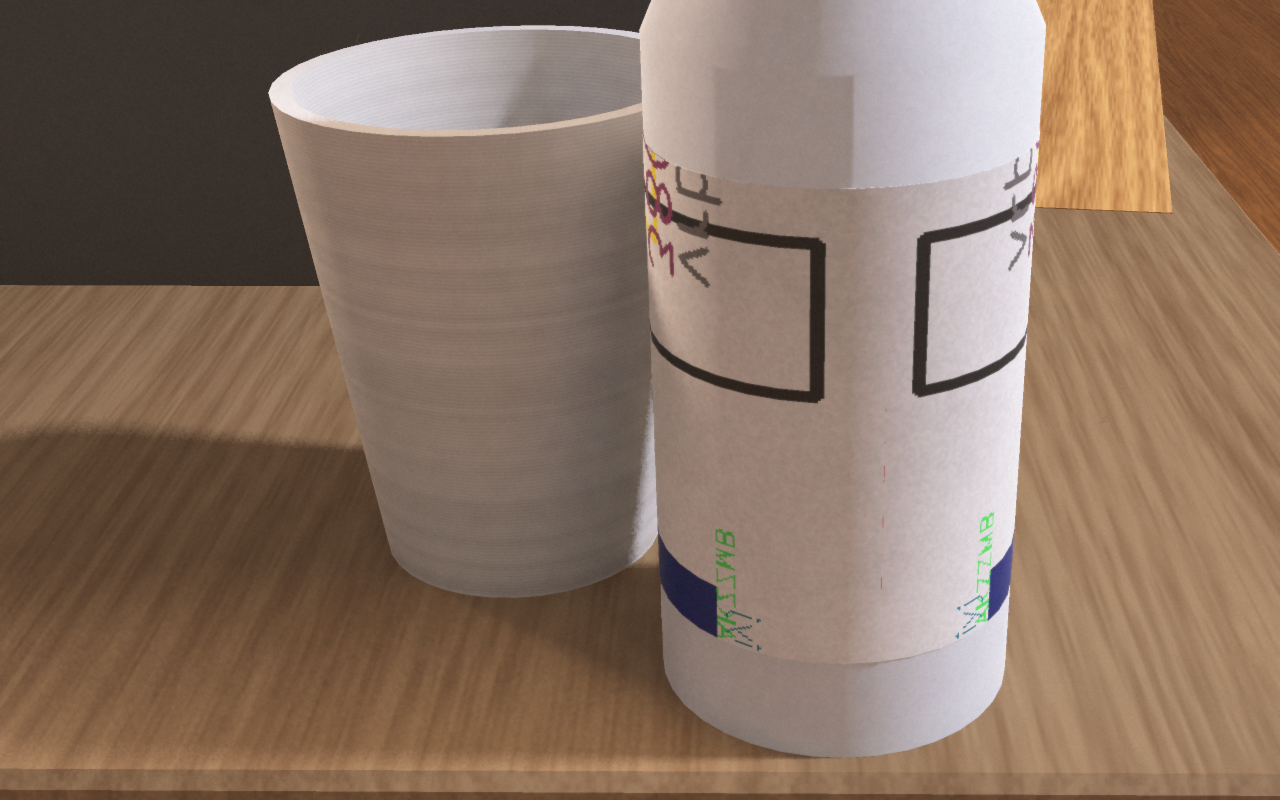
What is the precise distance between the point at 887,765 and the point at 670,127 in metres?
0.089

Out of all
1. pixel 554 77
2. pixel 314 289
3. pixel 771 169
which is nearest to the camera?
pixel 771 169

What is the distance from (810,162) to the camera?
19.1 centimetres

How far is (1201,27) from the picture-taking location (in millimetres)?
4370

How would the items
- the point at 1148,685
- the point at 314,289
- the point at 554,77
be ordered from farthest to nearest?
the point at 314,289 > the point at 554,77 > the point at 1148,685

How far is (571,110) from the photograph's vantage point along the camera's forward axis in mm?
281

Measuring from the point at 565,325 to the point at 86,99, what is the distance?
0.618ft

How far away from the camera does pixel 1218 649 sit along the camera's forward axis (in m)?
0.245

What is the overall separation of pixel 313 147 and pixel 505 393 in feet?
0.145

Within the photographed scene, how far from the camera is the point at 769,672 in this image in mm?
222

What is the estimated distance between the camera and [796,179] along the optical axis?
19.2cm

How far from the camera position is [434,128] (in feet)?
0.924

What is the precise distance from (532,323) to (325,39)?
15.5 cm

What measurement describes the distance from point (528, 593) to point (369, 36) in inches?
6.11

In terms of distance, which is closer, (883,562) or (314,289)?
(883,562)

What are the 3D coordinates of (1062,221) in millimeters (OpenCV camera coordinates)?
(104, -44, 414)

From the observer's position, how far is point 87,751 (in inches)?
9.15

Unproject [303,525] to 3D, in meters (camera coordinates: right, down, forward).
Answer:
(-0.058, 0.021, 0.289)

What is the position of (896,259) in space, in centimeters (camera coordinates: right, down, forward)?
(3.0, -1.6, 19.5)

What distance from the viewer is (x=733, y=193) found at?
0.644ft

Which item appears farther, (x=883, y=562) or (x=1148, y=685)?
(x=1148, y=685)

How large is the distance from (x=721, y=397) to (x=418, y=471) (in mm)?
65
